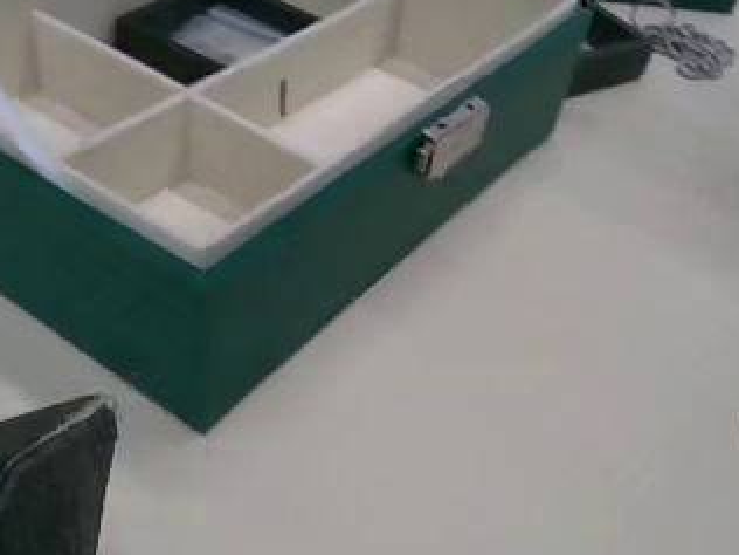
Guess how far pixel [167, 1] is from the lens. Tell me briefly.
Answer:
From the viewpoint of this photo, pixel [167, 1] is 39.2 centimeters away.
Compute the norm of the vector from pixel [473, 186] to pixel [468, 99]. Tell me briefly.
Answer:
From pixel [473, 186] to pixel [468, 99] it is 4.8 centimeters.
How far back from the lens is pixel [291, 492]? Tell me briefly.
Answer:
Pixel [291, 492] sits 24.2 centimeters from the camera.
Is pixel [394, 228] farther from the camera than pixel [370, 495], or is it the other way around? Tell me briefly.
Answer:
Of the two, pixel [394, 228] and pixel [370, 495], the farther is pixel [394, 228].
